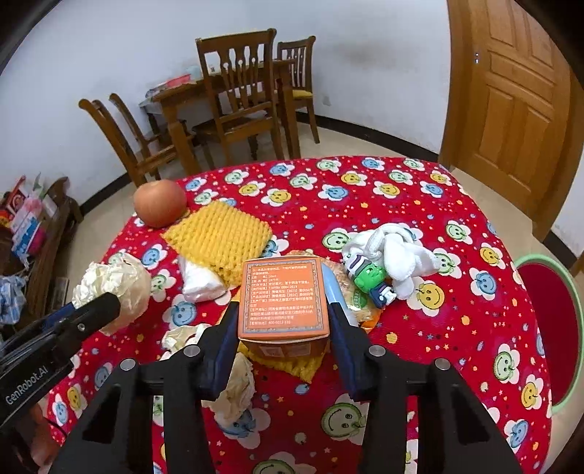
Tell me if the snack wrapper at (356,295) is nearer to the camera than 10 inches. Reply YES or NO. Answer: YES
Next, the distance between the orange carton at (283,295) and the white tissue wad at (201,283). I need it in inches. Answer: 3.8 inches
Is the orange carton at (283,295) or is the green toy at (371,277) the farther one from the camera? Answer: the green toy
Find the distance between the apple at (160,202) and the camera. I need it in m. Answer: 0.261 metres
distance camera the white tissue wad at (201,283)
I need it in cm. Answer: 17.9 centimetres
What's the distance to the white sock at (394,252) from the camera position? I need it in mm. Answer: 144 millimetres
